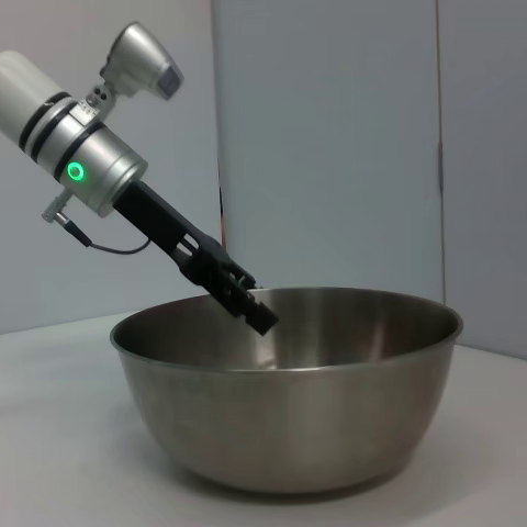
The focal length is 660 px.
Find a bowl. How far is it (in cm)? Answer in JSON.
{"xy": [296, 405], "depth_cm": 33.6}
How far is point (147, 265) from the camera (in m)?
0.942
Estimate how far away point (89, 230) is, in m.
0.893
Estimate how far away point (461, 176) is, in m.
0.629
